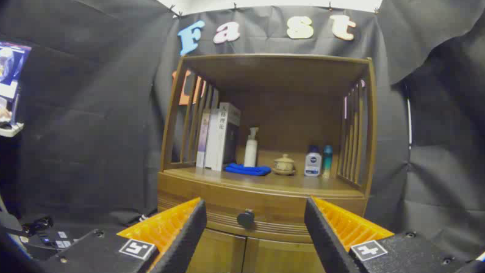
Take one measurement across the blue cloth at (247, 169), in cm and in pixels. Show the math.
Actual size ~ 15.1 cm
Edges: (225, 167), (269, 171)
Size in pixels = sqrt((269 - 225)**2 + (171 - 167)**2) = 44 px
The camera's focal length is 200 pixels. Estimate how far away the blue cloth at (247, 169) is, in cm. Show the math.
Depth = focal length * actual size / size in pixels = 200 * 15.1 / 44 = 68.6 cm
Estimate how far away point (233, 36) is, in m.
1.289
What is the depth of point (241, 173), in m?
0.628
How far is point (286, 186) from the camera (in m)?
0.484
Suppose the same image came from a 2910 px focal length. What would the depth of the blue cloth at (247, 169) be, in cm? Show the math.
Depth = focal length * actual size / size in pixels = 2910 * 15.1 / 44 = 998.7 cm
